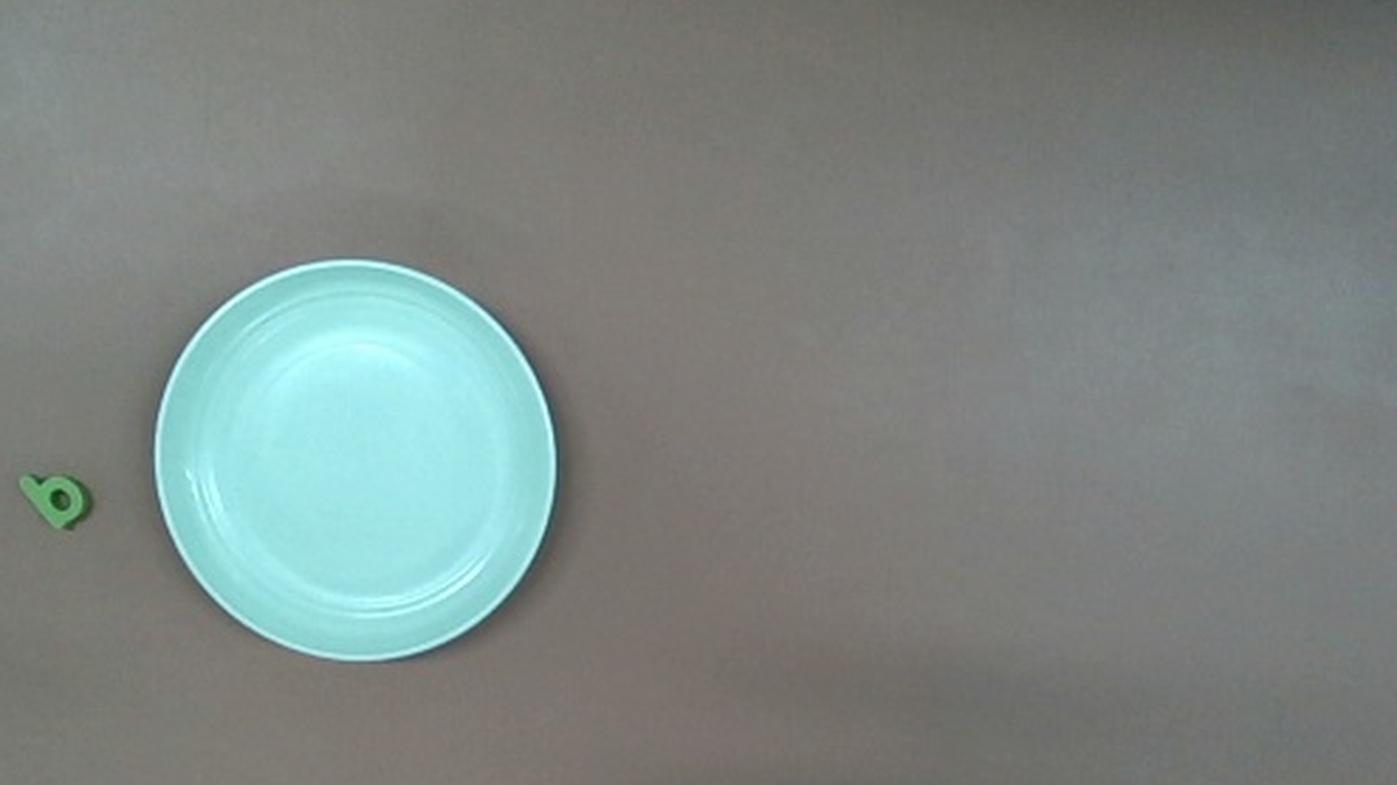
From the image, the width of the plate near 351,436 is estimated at 198 mm.
